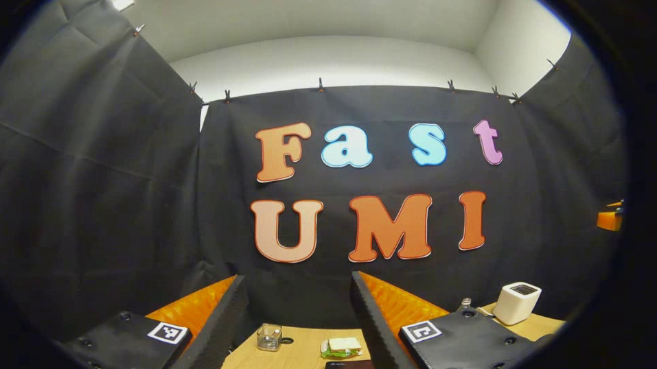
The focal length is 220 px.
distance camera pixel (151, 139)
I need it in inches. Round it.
24 in
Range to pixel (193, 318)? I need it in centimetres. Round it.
8 cm
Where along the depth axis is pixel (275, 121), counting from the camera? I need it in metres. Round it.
1.04 m
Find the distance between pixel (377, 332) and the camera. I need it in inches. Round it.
3 in
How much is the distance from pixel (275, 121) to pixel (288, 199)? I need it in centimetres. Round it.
46 cm
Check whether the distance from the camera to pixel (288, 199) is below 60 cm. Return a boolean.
false
